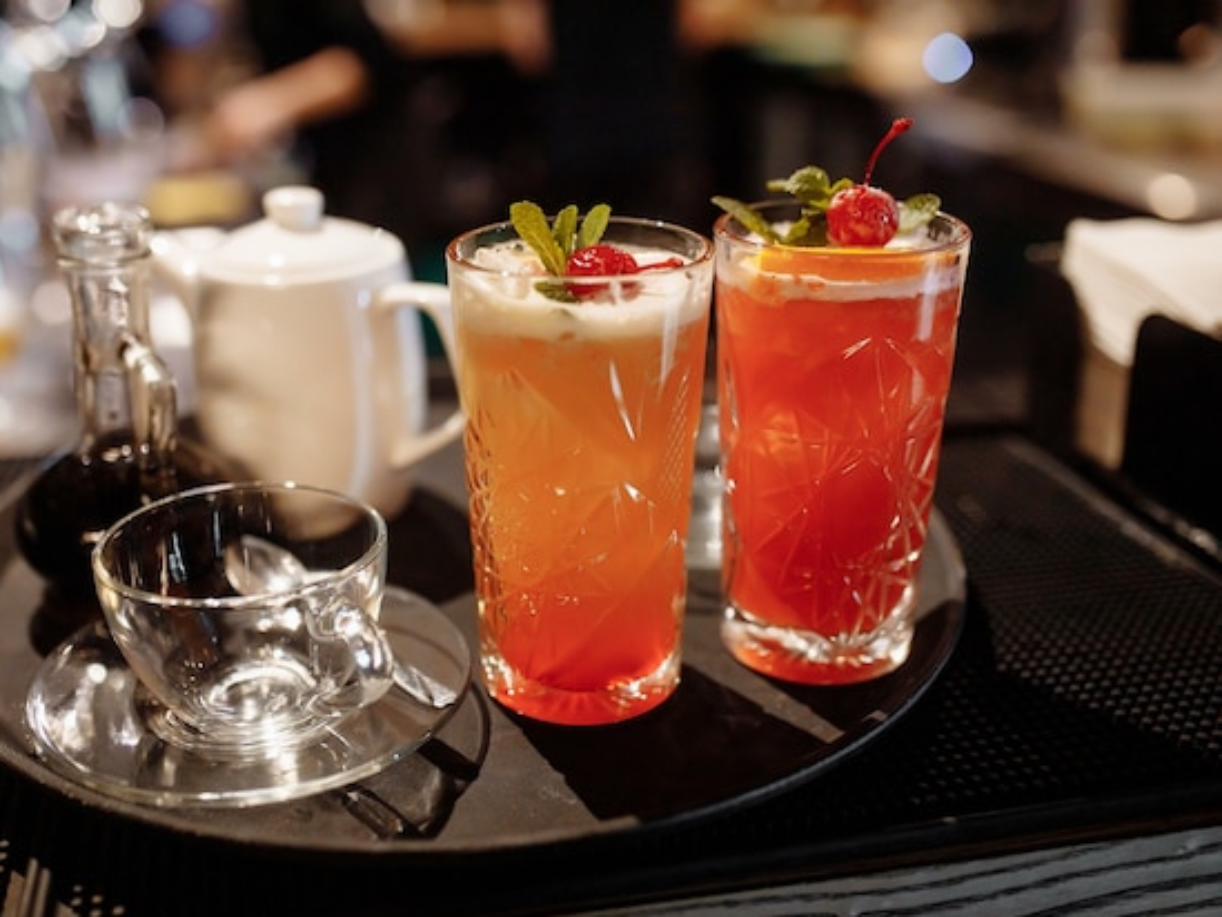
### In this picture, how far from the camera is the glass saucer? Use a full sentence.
The glass saucer has a depth from the camera of 60.9 centimeters.

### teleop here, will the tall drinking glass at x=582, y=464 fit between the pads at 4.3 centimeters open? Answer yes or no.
no

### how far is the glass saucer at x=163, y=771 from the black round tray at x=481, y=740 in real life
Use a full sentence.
The distance of the black round tray at x=481, y=740 from the glass saucer at x=163, y=771 is about 9.7 centimeters.

